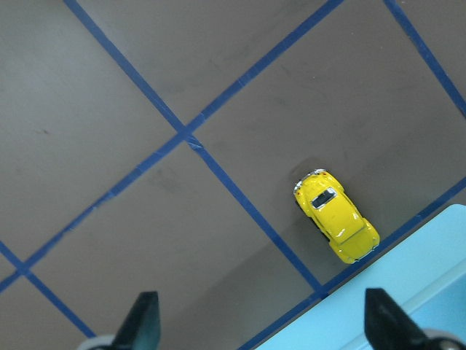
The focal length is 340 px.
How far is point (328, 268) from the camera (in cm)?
38.7
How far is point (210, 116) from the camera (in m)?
0.351
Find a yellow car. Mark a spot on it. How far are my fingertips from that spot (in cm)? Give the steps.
Where the fingertips would meet: pixel (259, 297), depth ≈ 16.0 cm
Yellow car: pixel (352, 236), depth ≈ 34.3 cm
Ahead = object depth - fingertip depth = 34.3 - 16.0 = 18.3 cm
Right of the fingertips ≈ 10.7 cm
Down from the fingertips ≈ 0.5 cm
Total distance = √(ahead² + right² + down²) = √(18.3² + 10.7² + 0.5²) = 21.2 cm
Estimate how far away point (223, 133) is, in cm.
35.5
